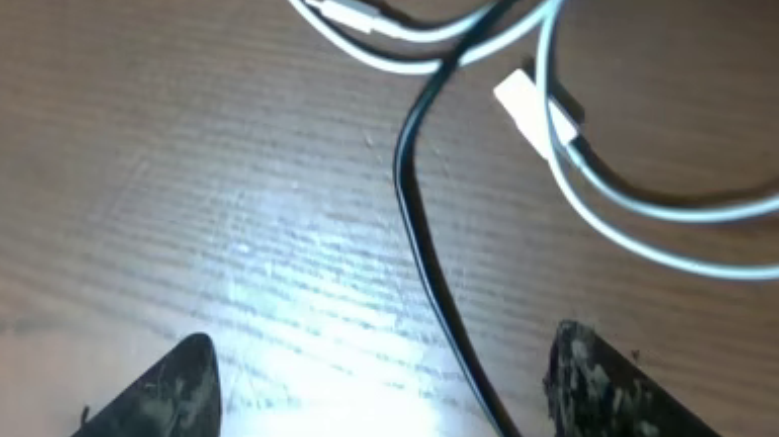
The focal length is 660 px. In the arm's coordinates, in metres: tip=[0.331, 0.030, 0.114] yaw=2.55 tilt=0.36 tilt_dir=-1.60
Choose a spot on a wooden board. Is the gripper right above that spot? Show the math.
Wooden board: pixel (61, 142)
Spot straight below the gripper: (444, 218)
Gap right in the image ≈ -0.143 m
Gap up in the image ≈ 0.022 m
Image right, in the arm's axes = (cos(yaw), sin(yaw)) = (cos(2.55), sin(2.55)) = (-0.830, 0.558)
Image up, in the arm's axes = (-sin(yaw), cos(yaw)) = (-0.558, -0.830)
Move = gap right × image right + gap up × image up = -0.143 × (-0.830, 0.558) + 0.022 × (-0.558, -0.830) = (0.106, -0.098) m
Goal = tip + move = (0.331, 0.030) + (0.106, -0.098) = (0.437, -0.068) m
Length of the move = √(0.106² + (-0.098)²) = 0.144 m
Lined up (within 0.02 m)? 0.144 ≥ 0.02, so no
